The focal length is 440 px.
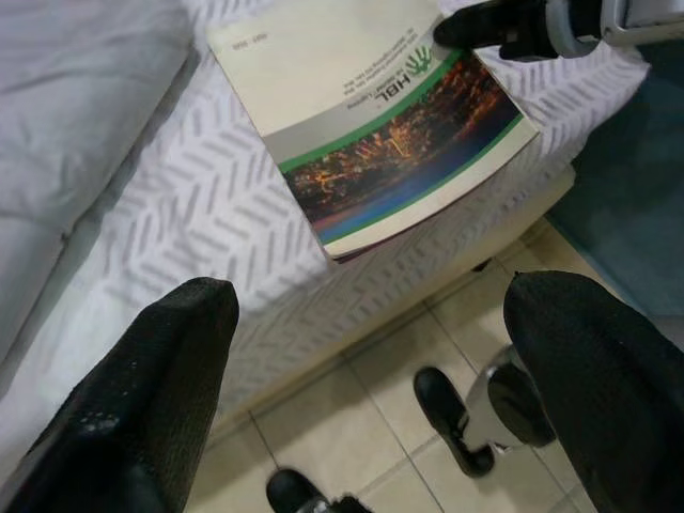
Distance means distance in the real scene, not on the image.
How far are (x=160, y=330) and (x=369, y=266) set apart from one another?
0.338 m

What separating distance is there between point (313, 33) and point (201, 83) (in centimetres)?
12.1

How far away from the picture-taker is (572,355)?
74 mm

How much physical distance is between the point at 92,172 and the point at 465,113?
31.5cm

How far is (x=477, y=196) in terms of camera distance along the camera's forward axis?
0.426 metres

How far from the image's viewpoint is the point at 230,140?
0.369 metres

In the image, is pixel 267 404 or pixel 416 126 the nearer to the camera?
pixel 416 126

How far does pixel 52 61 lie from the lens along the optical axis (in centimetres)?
31.9

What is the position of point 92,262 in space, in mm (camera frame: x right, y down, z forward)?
(-187, 5, 316)

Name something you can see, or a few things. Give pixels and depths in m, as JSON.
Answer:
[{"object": "book", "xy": [364, 118], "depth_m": 0.385}]

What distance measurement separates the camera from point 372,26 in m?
0.428

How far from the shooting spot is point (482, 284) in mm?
830

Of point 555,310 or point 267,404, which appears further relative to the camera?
point 267,404

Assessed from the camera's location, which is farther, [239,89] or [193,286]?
[239,89]

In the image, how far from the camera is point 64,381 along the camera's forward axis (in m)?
0.292

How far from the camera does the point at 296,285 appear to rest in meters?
0.357

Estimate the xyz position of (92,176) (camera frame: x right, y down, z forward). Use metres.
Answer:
(-0.189, -0.059, 0.320)

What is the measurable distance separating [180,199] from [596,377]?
1.091ft
